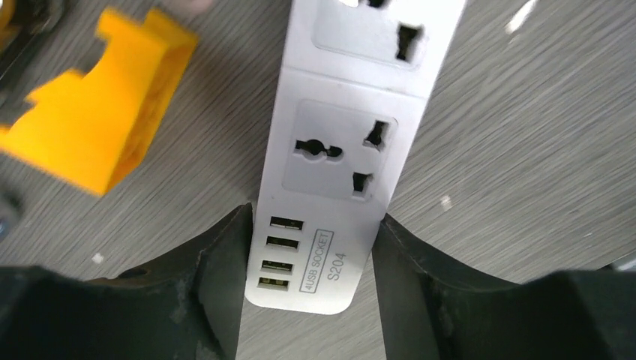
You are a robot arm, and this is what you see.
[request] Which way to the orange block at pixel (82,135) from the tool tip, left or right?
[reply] left
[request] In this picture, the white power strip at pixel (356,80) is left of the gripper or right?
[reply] right
